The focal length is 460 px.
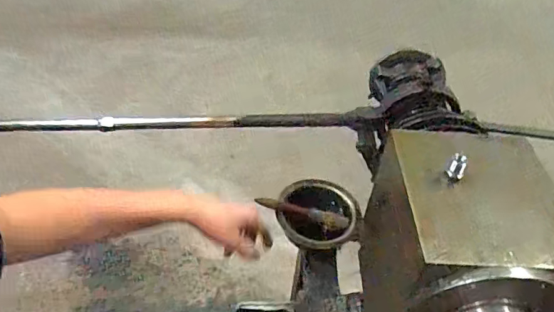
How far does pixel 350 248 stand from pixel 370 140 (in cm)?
19.4

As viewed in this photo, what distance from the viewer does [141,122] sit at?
64.5 cm

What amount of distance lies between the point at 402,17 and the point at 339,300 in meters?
0.419

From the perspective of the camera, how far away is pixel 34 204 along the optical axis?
0.455 metres

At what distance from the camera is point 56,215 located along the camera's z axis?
18.77 inches

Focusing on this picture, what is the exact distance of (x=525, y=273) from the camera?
369mm

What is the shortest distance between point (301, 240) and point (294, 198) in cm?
7.0

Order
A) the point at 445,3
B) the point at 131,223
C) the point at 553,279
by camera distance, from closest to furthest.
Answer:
the point at 553,279 → the point at 131,223 → the point at 445,3

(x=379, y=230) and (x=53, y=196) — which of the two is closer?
(x=53, y=196)

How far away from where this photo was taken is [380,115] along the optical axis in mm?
626

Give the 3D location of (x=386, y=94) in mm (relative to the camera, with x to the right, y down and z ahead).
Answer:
(151, -84, 628)

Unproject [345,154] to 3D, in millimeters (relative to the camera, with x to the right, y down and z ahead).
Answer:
(114, -2, 757)

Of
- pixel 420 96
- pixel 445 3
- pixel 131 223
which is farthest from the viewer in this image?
pixel 445 3

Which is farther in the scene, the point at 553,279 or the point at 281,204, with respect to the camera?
the point at 281,204

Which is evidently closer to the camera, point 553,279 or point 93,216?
point 553,279

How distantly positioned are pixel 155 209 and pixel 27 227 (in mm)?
128

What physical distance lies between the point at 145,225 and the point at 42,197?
117 mm

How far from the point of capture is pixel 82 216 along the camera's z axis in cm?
49.3

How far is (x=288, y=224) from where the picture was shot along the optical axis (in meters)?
0.733

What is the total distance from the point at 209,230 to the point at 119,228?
104 mm

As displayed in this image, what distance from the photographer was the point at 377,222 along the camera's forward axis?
702 millimetres

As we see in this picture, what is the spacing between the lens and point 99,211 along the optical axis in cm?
50.1

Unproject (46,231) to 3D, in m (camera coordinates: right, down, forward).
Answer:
(-0.240, 0.078, 0.482)
